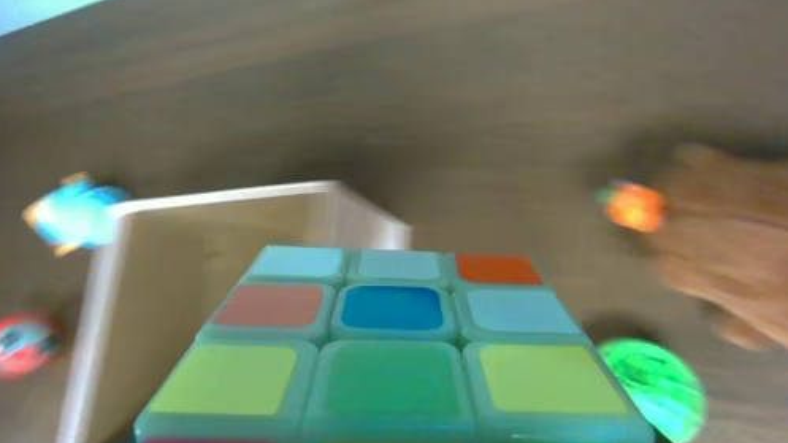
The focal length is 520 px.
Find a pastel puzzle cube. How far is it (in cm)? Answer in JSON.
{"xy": [390, 431], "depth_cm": 5.7}
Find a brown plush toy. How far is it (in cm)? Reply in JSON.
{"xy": [768, 243], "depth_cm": 27.7}
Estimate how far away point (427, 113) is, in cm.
40.5
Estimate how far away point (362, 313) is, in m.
0.081
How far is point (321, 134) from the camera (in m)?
0.449
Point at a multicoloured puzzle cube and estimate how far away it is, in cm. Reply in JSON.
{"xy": [454, 394], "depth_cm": 6.2}
